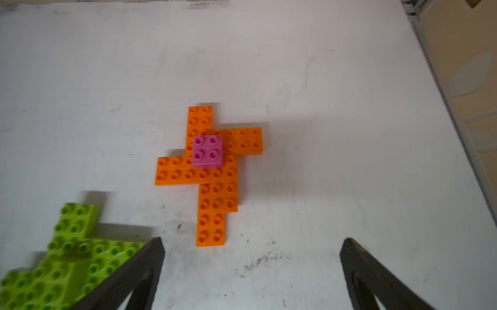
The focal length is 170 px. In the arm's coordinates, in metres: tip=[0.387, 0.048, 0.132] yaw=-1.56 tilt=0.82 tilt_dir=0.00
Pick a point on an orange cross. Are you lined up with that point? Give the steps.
Orange cross: at (215, 188)
Where the gripper would land if it went straight down: (251, 234)
Offset right in the picture ≈ -0.044 m
Offset up in the picture ≈ 0.046 m
Picture right, in the arm's axes = (cos(yaw), sin(yaw)) = (cos(-1.56), sin(-1.56)) = (0.011, -1.000)
Picture up, in the arm's axes = (-sin(yaw), cos(yaw)) = (1.000, 0.011)
Move = offset right × picture right + offset up × picture up = -0.044 × (0.011, -1.000) + 0.046 × (1.000, 0.011) = (0.046, 0.045) m
Goal = tip + move = (0.387, 0.048) + (0.046, 0.045) = (0.433, 0.093) m
Length of the move = √(0.046² + 0.045²) = 0.064 m
Lined up (within 0.02 m)? 0.064 ≥ 0.02, so no
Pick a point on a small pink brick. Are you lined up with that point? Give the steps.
Small pink brick: at (206, 152)
Where the gripper would land if it went straight down: (251, 234)
Offset right in the picture ≈ -0.052 m
Offset up in the picture ≈ 0.082 m
Picture right, in the arm's axes = (cos(yaw), sin(yaw)) = (cos(-1.56), sin(-1.56)) = (0.011, -1.000)
Picture up, in the arm's axes = (-sin(yaw), cos(yaw)) = (1.000, 0.011)
Move = offset right × picture right + offset up × picture up = -0.052 × (0.011, -1.000) + 0.082 × (1.000, 0.011) = (0.081, 0.053) m
Goal = tip + move = (0.387, 0.048) + (0.081, 0.053) = (0.468, 0.101) m
Length of the move = √(0.081² + 0.053²) = 0.097 m
Lined up (within 0.02 m)? 0.097 ≥ 0.02, so no
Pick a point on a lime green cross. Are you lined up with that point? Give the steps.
Lime green cross: at (67, 257)
Where the gripper would land if it went straight down: (251, 234)
Offset right in the picture ≈ -0.190 m
Offset up in the picture ≈ -0.022 m
Picture right, in the arm's axes = (cos(yaw), sin(yaw)) = (cos(-1.56), sin(-1.56)) = (0.011, -1.000)
Picture up, in the arm's axes = (-sin(yaw), cos(yaw)) = (1.000, 0.011)
Move = offset right × picture right + offset up × picture up = -0.190 × (0.011, -1.000) + (-0.022) × (1.000, 0.011) = (-0.024, 0.190) m
Goal = tip + move = (0.387, 0.048) + (-0.024, 0.190) = (0.363, 0.238) m
Length of the move = √((-0.024)² + 0.190²) = 0.192 m
Lined up (within 0.02 m)? 0.192 ≥ 0.02, so no
